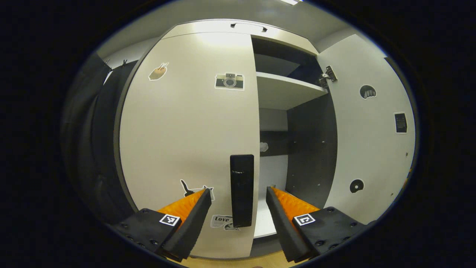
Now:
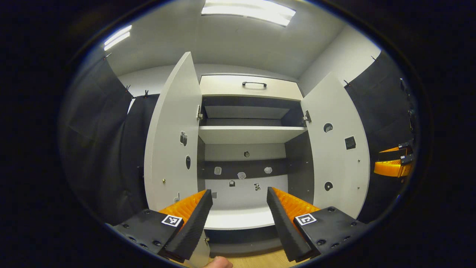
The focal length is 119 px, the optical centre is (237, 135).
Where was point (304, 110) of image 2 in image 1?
[323, 66]
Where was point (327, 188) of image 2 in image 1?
[354, 189]
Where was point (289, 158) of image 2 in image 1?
[293, 132]
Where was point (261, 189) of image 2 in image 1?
hidden
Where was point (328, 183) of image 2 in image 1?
[357, 182]
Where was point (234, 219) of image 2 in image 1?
hidden
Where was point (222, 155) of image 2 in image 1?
hidden
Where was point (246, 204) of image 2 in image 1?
hidden
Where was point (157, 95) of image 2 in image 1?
[136, 60]
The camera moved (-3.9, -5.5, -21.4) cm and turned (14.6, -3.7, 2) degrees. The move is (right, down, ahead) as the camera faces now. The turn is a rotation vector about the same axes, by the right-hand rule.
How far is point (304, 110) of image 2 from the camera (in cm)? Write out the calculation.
Same point in image 1: (323, 66)
Lens distortion: too large to triangulate
Depth ≈ 48.2 cm
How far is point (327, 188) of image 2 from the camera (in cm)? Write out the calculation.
Same point in image 1: (354, 189)
Lens distortion: too large to triangulate
Depth ≈ 30.1 cm
